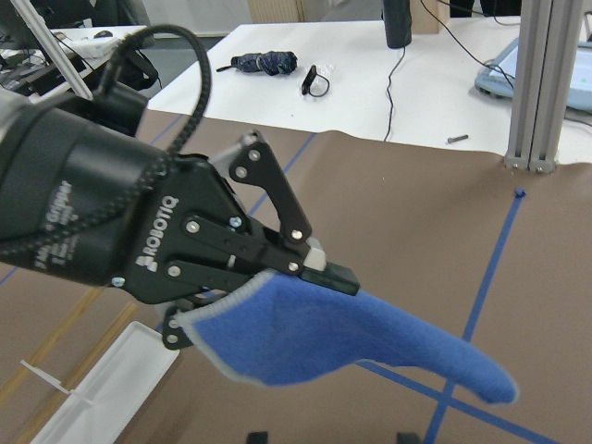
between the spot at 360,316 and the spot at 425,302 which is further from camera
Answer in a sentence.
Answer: That's the spot at 425,302.
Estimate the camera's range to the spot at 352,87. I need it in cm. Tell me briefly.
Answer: 114.9 centimeters.
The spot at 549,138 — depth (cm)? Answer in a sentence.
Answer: The spot at 549,138 sits about 58.7 centimeters away.
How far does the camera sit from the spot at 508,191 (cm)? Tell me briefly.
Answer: Estimated at 63.1 centimeters.
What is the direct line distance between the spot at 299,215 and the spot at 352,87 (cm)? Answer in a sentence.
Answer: It's about 99.5 centimeters.
